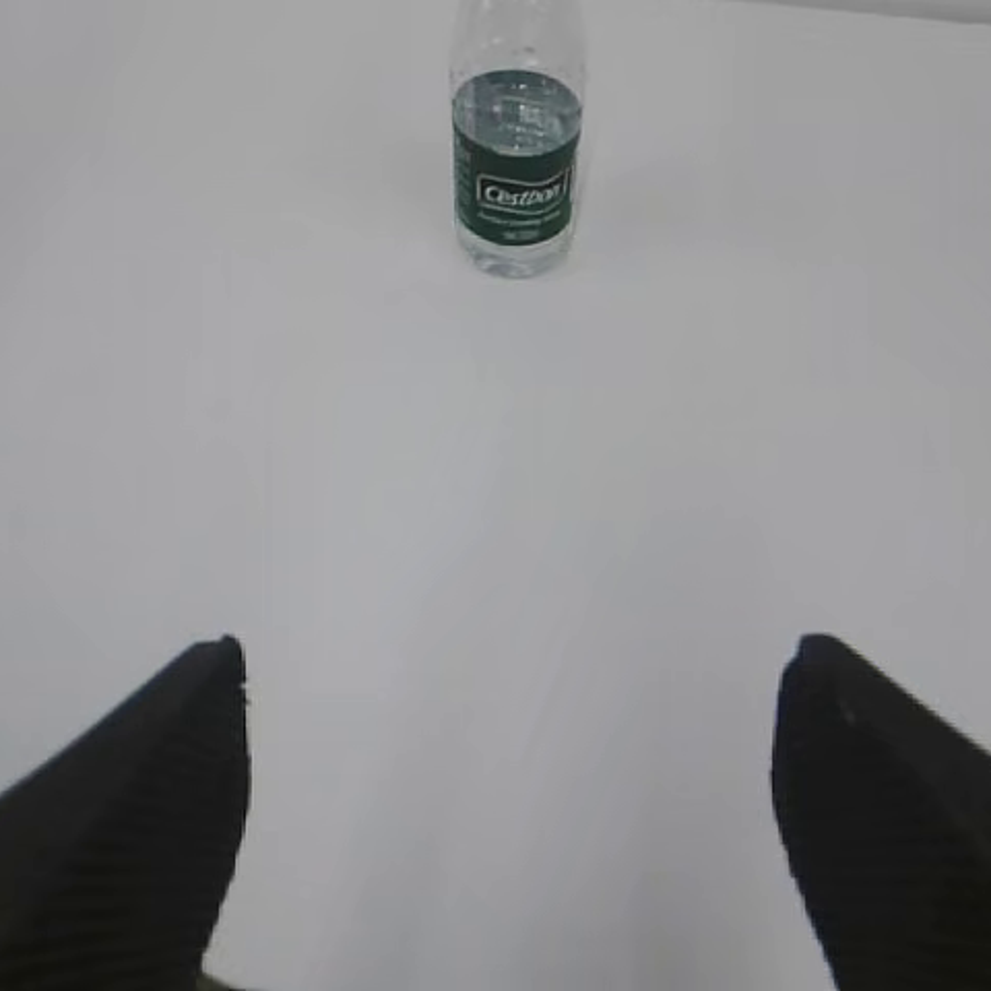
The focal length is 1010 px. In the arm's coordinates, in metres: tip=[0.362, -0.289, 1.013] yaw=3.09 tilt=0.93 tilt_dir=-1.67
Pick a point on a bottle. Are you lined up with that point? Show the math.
Bottle: at (517, 52)
Where the gripper would land if lowered straight down: (443, 899)
Gap right in the image: about 0.021 m
Gap up in the image: about 0.305 m
Image right, in the arm's axes = (cos(yaw), sin(yaw)) = (cos(3.09), sin(3.09)) = (-0.999, 0.052)
Image up, in the arm's axes = (-sin(yaw), cos(yaw)) = (-0.052, -0.999)
Move = gap right * image right + gap up * image up = 0.021 * (-0.999, 0.052) + 0.305 * (-0.052, -0.999) = (-0.037, -0.304) m
Target = tip + move = (0.362, -0.289) + (-0.037, -0.304) = (0.325, -0.593) m
Distance to move = sqrt((-0.037)^2 + (-0.304)^2) = 0.306 m
Lined up (within 0.02 m)? 0.306 >= 0.02, so no
